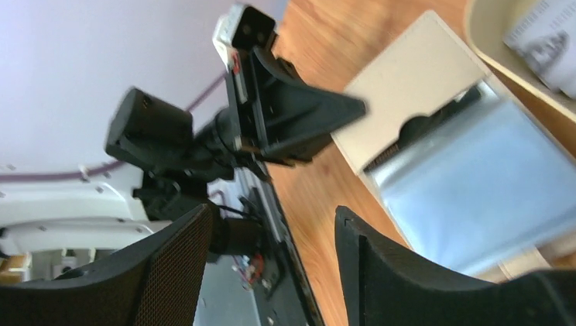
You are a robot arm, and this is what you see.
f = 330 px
Which one's further back, the point at (7, 235) or the point at (148, 283)?
=> point at (7, 235)
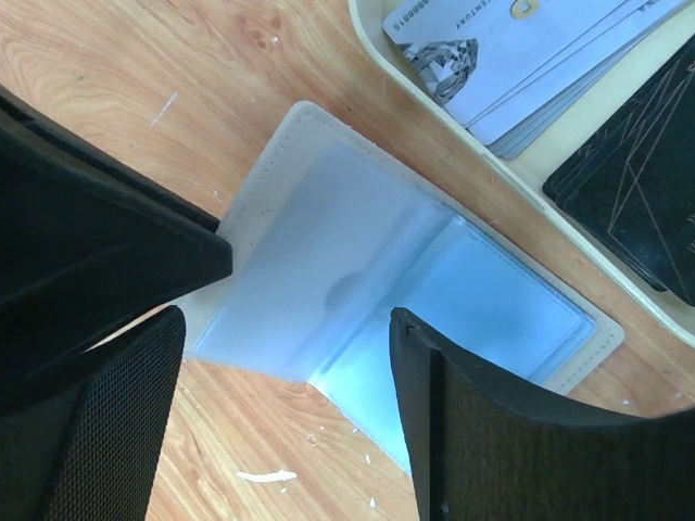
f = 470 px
Which one's further back, the point at (635, 346) or the point at (559, 224)?
=> point at (635, 346)
